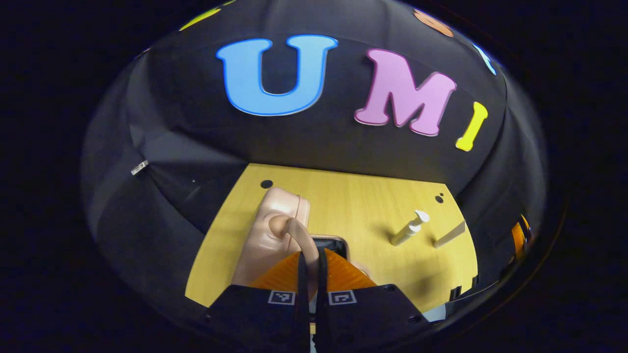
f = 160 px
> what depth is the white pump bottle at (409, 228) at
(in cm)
40.2
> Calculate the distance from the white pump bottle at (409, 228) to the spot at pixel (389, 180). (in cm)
38.6
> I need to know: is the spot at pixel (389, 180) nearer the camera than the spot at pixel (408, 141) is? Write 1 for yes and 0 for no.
0
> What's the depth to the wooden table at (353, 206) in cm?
60.7
